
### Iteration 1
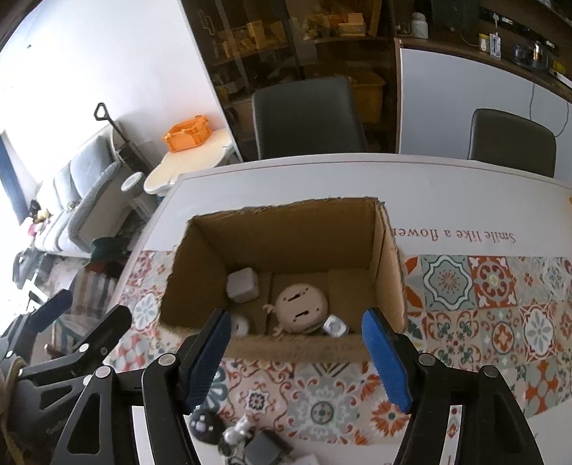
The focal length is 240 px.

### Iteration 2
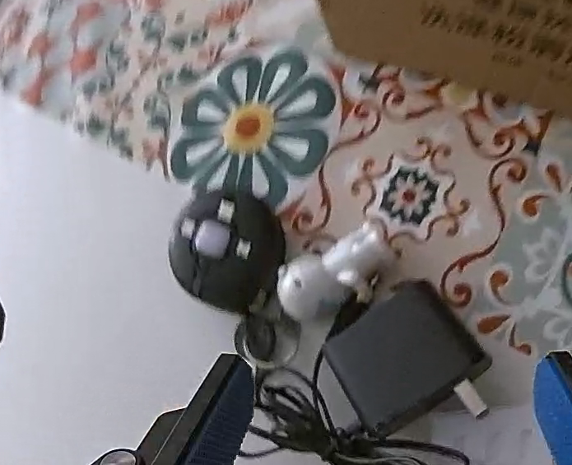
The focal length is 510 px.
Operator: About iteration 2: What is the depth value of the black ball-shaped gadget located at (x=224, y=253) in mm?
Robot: 217

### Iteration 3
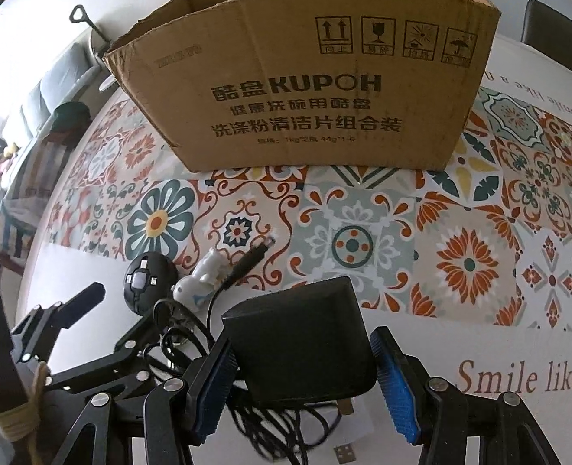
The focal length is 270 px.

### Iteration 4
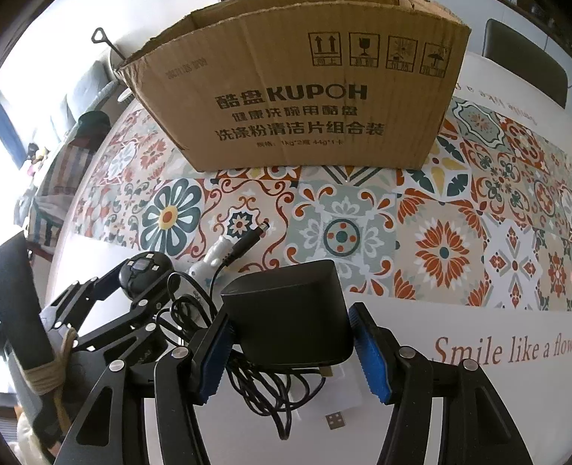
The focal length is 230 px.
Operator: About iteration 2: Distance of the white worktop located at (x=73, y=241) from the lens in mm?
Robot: 281
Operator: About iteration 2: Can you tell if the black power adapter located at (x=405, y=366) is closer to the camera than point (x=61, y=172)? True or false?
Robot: true
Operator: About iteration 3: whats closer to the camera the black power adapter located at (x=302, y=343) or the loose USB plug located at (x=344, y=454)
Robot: black power adapter
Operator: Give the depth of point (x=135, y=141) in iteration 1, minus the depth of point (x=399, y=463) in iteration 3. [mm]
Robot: 1571
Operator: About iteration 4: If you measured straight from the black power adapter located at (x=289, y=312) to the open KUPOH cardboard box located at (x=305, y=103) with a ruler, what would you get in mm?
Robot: 132
